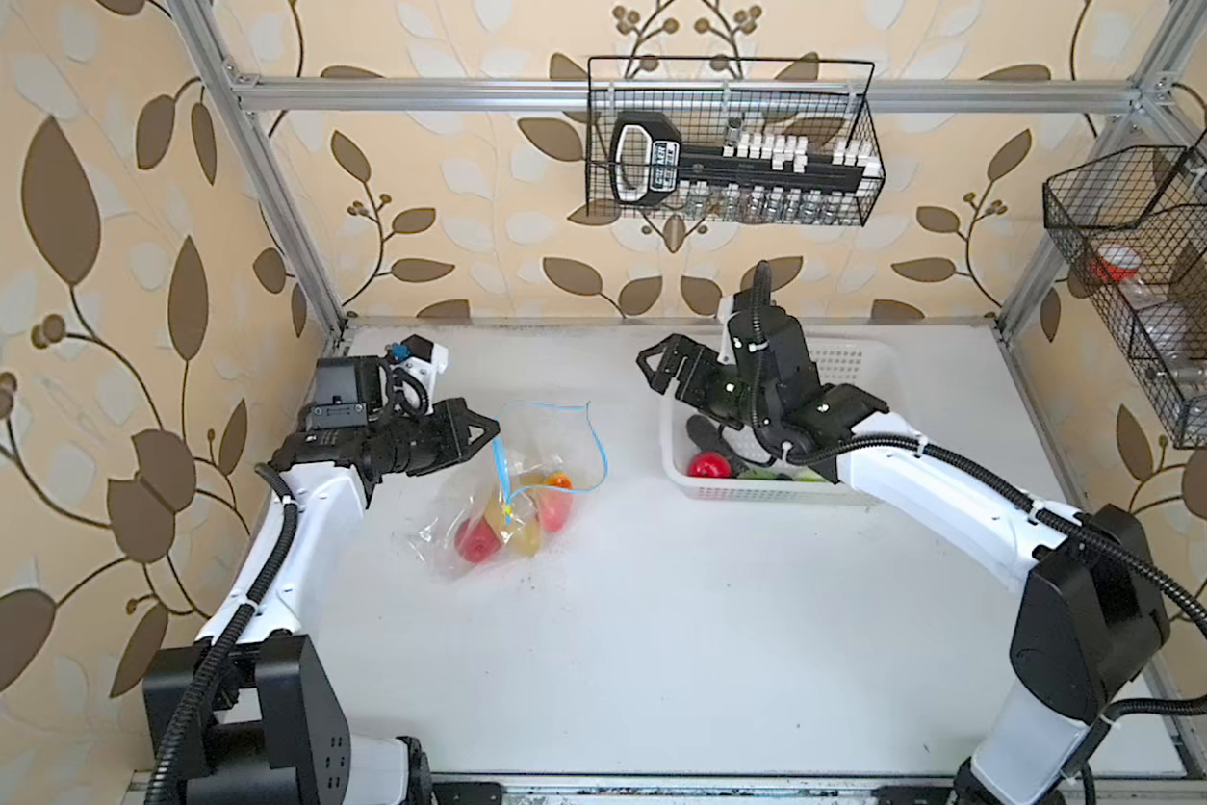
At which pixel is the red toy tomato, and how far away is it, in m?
(709, 465), 0.966 m
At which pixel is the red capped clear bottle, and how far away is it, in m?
(1117, 264), 0.821 m
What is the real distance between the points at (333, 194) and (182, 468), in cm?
45.2
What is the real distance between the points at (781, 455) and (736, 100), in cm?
52.0
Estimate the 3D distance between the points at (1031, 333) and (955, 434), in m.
0.287
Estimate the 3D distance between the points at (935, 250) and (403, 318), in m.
0.905
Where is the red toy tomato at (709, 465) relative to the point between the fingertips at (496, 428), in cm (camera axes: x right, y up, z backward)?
26.7, -5.7, -12.9
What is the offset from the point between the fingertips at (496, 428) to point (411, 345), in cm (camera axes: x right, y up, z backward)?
-8.0, 9.3, 6.7
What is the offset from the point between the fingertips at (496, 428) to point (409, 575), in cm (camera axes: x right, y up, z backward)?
-12.6, -19.3, -7.6
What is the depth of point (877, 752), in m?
0.816
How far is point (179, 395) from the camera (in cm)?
86.3
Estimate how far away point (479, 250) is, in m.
1.143
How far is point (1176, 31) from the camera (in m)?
0.856
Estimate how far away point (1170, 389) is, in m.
0.652
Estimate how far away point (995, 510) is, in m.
0.511
